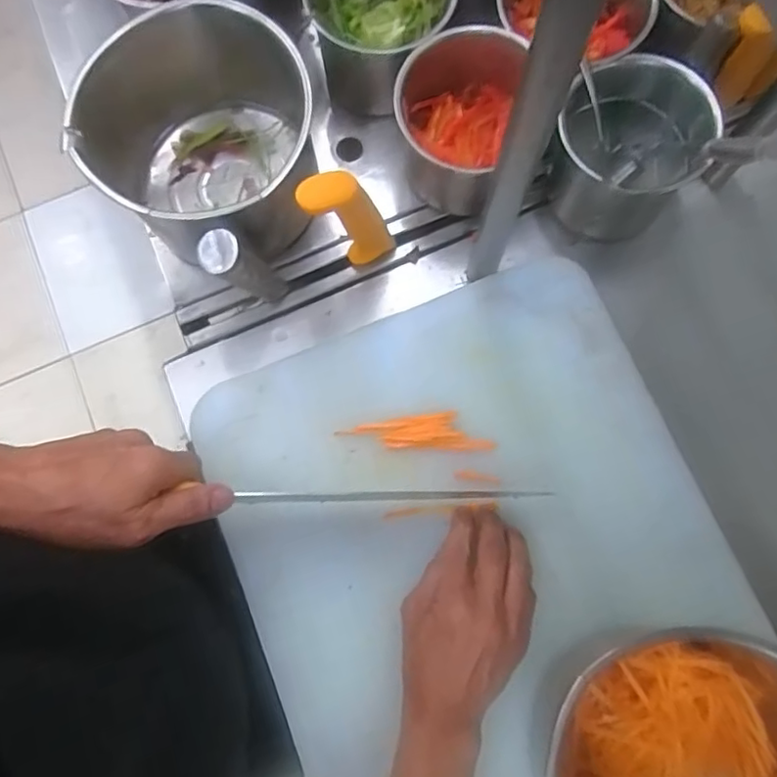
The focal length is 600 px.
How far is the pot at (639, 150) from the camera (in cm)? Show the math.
Edges: (630, 54), (630, 238)
Real size ≈ 14.8 cm
Size in the image = 238 - 54 = 184 px
Depth = focal length · real size / size in the image = 600 · 14.8 / 184 = 48.3 cm
